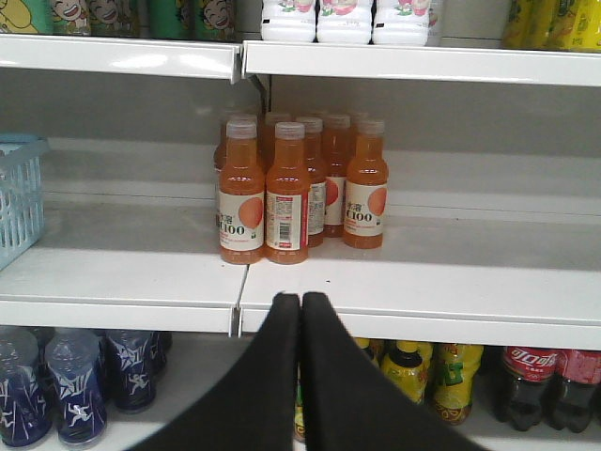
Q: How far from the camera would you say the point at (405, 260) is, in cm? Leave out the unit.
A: 69.5
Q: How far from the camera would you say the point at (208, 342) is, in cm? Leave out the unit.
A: 97.0
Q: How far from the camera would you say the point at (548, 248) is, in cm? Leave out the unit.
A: 76.1
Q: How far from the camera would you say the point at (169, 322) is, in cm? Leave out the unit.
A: 56.2
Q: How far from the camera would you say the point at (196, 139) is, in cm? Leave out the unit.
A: 84.6
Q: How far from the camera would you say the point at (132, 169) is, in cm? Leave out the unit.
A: 86.3
